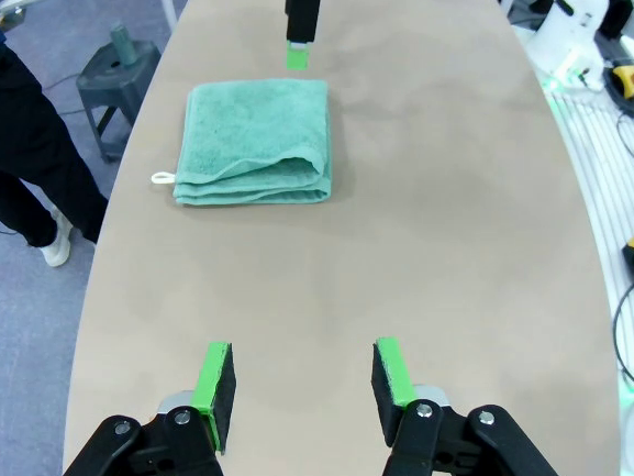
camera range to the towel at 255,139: 45 cm
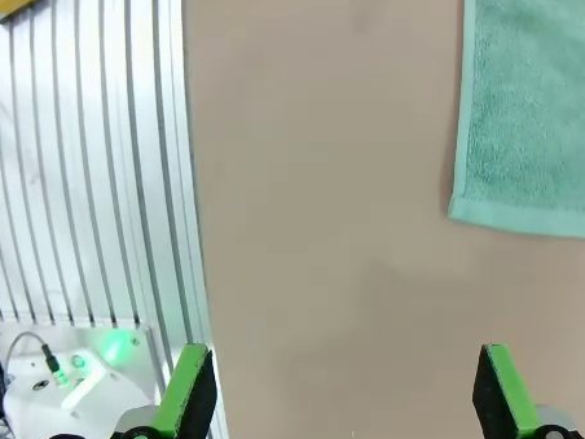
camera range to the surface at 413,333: 32 cm
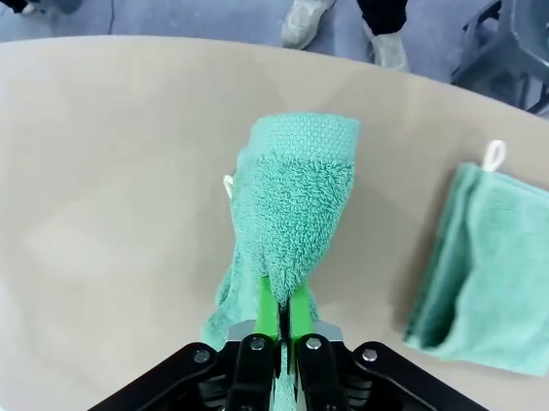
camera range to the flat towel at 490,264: 26 cm
